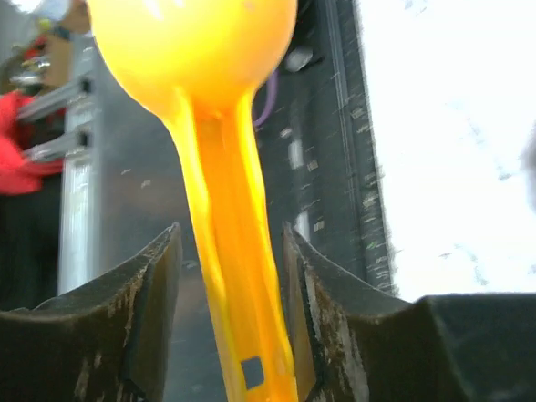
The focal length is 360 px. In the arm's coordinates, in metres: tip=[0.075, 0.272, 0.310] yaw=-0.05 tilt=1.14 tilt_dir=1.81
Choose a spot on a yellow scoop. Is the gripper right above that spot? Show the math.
Yellow scoop: at (190, 36)
Where the gripper would land: (382, 244)
Offset right in the image ≈ 0.035 m, ignoring height (the point only appears left of the landing spot because of the viewpoint)
Offset up in the image ≈ 0.040 m
Image right, in the arm's axes = (cos(yaw), sin(yaw)) = (cos(-0.05), sin(-0.05)) = (0.999, -0.050)
Image up, in the arm's axes = (-sin(yaw), cos(yaw)) = (0.050, 0.999)
Move = offset right × image right + offset up × image up = 0.035 × (0.999, -0.050) + 0.040 × (0.050, 0.999) = (0.037, 0.038) m
Target = tip + move = (0.075, 0.272) + (0.037, 0.038) = (0.112, 0.310) m
Distance to move = √(0.037² + 0.038²) = 0.053 m
Lined up (within 0.02 m)? 0.053 ≥ 0.02, so no
